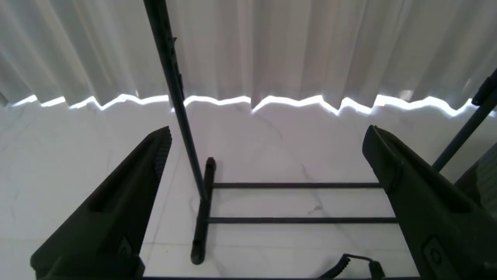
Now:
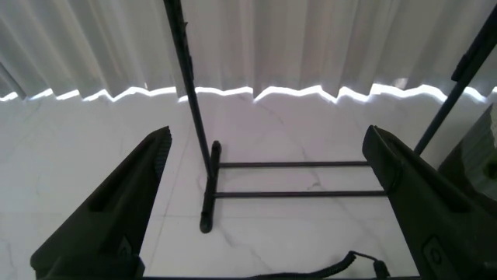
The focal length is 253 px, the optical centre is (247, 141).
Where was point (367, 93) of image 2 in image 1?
[371, 105]
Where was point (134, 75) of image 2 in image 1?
[124, 81]
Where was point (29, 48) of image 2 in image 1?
[10, 52]
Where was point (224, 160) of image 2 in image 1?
[219, 180]
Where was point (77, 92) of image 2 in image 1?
[63, 99]
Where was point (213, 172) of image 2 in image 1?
[207, 193]
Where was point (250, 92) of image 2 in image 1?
[248, 101]
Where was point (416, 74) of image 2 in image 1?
[423, 85]
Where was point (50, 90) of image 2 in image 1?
[34, 97]
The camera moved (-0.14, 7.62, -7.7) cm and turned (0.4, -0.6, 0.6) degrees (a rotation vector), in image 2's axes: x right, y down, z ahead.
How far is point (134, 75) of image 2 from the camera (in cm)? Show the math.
In image 1: (124, 81)
Lens distortion: small
With the camera's turn undone = (124, 81) rotated by (-0.4, 0.6, -0.6) degrees = (127, 84)
Parallax in y = 84 - 75 = 9 px, too small to triangulate
Depth: about 139.7 cm
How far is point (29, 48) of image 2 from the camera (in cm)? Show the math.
In image 1: (10, 52)
Lens distortion: too large to triangulate
Depth: about 125.5 cm
